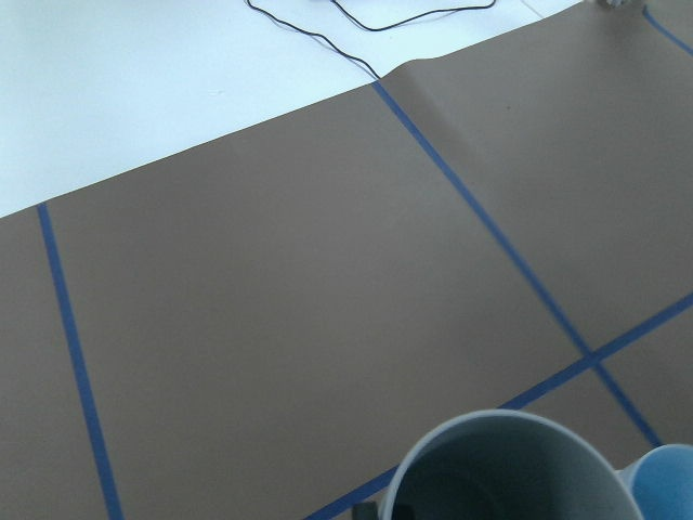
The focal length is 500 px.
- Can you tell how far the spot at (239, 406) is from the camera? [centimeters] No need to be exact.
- From the look of it, the spot at (239, 406) is 42 centimetres from the camera.
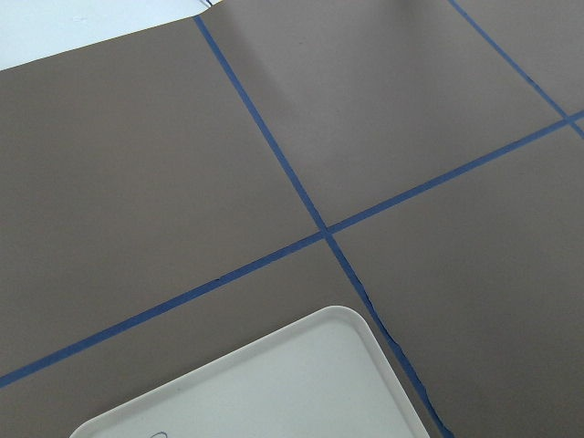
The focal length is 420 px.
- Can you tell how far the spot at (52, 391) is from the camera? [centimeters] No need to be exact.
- From the look of it, the spot at (52, 391) is 40 centimetres from the camera.
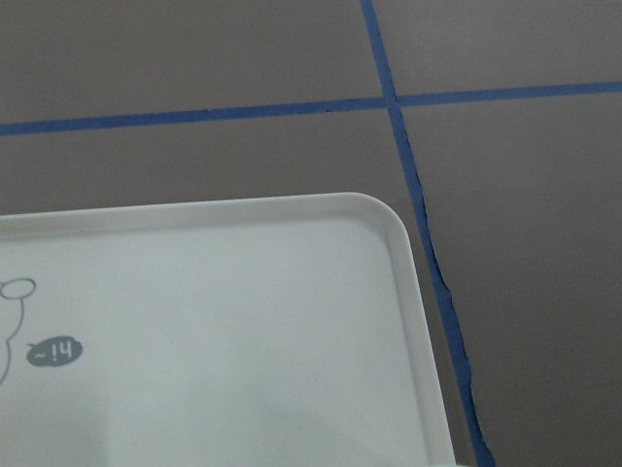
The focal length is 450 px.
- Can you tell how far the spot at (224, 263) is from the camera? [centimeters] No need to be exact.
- From the look of it, the spot at (224, 263) is 27 centimetres from the camera.
